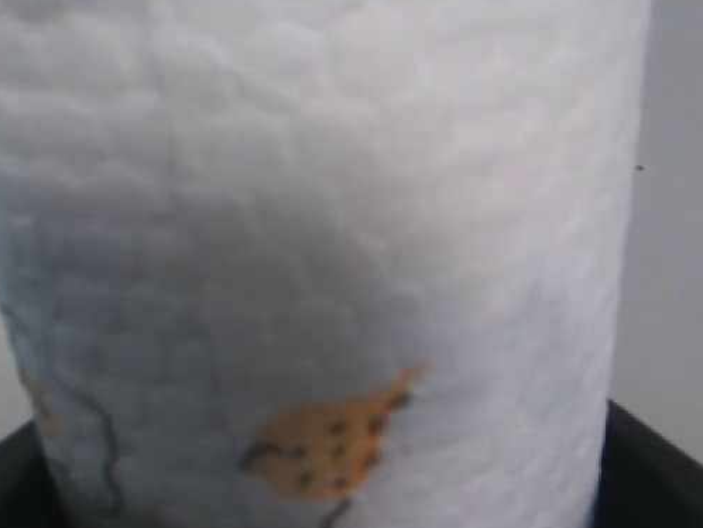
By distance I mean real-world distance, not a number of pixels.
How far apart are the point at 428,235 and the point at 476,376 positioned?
0.016 m

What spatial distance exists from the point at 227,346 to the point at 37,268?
1.8 cm

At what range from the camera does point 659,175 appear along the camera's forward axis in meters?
0.561

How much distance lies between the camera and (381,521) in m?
0.069

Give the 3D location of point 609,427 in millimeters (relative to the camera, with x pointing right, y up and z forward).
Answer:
(37, -23, 102)

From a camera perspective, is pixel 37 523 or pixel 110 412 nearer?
pixel 110 412

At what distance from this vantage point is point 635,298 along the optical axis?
0.629 meters

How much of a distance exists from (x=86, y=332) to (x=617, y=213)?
53mm

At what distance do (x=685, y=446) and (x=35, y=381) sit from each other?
66.4cm

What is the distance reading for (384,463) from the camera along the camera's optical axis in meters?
0.066

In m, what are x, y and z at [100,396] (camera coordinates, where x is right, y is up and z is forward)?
(-0.023, -0.012, 0.065)

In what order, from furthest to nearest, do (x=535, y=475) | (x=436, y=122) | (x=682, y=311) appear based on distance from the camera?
(x=682, y=311) > (x=535, y=475) > (x=436, y=122)

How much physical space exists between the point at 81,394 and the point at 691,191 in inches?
21.87

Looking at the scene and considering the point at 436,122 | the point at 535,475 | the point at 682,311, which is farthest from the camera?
the point at 682,311

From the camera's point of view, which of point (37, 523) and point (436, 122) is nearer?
point (436, 122)

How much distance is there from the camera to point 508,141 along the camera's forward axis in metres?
0.056

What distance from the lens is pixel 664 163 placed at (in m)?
0.554

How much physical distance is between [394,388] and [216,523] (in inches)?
0.92

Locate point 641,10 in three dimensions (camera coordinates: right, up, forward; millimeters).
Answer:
(26, 23, 62)

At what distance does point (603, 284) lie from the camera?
0.074 meters

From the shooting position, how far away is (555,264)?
6.5 centimetres

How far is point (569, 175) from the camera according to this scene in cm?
6.2
